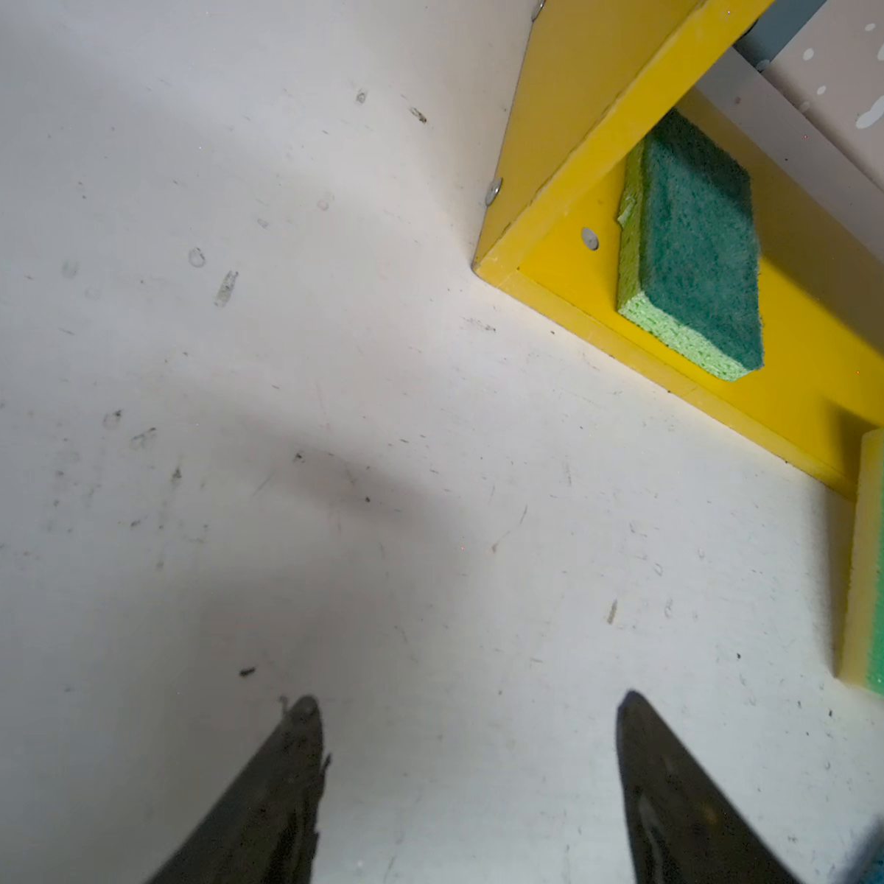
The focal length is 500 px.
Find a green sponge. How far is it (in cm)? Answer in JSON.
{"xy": [689, 250], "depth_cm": 20.8}
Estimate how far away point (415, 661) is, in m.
0.137
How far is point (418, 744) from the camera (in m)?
0.131
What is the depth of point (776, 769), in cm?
19.2
